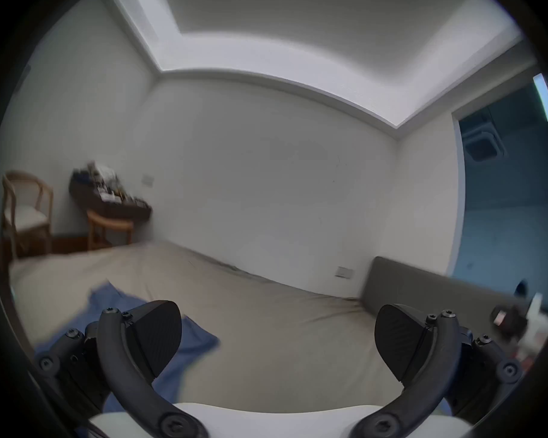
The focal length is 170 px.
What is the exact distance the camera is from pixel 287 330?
81.0 centimetres

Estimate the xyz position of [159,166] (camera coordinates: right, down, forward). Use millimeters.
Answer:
(-1171, -532, 1452)

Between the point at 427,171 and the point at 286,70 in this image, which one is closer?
the point at 427,171

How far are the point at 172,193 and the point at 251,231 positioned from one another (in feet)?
2.82

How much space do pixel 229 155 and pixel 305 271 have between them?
1269 mm

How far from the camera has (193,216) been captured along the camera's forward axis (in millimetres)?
1461

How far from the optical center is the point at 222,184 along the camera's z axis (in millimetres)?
1475

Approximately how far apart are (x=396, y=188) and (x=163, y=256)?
87.12 inches

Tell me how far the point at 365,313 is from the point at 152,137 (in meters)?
2.73

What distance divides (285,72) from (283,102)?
0.47 meters

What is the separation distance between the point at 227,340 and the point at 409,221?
5.242 ft

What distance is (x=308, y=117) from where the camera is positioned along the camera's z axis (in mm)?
1517

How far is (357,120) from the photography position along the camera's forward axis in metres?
1.53

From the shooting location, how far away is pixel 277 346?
639 mm

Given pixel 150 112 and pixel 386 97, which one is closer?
pixel 386 97

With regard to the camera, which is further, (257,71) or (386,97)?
(257,71)

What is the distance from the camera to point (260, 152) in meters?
1.49

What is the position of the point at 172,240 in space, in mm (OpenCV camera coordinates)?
(-980, 207, 1451)

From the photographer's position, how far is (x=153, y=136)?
1.45 m

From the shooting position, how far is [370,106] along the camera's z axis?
1.48 metres

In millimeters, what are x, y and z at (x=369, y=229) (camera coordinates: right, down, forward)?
(945, 102, 1512)
